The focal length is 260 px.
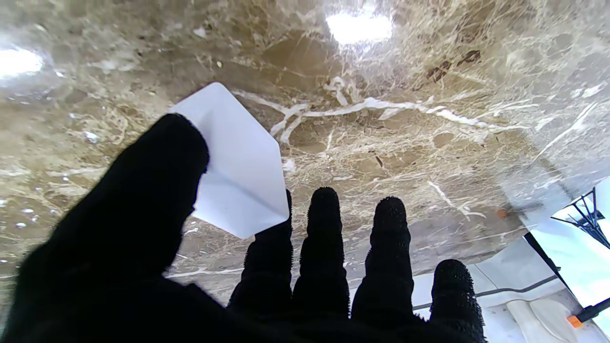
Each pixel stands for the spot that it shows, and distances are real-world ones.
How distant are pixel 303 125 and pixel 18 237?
23.9 cm

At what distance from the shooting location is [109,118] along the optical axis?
0.438 ft

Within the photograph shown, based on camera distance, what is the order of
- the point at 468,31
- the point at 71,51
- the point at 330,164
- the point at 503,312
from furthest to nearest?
the point at 503,312
the point at 330,164
the point at 468,31
the point at 71,51

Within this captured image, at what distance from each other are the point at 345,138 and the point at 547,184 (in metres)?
0.30

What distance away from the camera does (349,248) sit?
0.35m

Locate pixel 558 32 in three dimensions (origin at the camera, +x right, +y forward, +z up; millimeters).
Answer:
(142, 144, 81)

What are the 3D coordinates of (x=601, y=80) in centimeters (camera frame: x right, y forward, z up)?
(21.1, 18.2, 6.9)

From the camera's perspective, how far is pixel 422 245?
0.40 meters

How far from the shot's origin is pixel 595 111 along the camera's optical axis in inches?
8.36

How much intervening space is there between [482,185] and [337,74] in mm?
230

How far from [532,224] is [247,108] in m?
0.51

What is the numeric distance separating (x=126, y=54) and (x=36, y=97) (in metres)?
0.05

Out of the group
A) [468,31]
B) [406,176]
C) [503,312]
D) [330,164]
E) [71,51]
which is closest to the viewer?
[71,51]

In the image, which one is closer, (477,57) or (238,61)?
(238,61)

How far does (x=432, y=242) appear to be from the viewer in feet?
1.32

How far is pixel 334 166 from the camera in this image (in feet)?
0.66

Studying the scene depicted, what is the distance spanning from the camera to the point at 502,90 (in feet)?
0.56

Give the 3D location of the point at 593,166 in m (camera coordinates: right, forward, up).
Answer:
(0.331, 0.296, 0.010)

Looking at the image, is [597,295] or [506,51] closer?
[506,51]

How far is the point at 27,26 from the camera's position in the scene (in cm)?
9.6

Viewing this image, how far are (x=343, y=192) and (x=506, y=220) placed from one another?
1.031 feet

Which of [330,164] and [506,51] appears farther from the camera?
[330,164]

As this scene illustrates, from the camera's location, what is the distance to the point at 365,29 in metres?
0.12
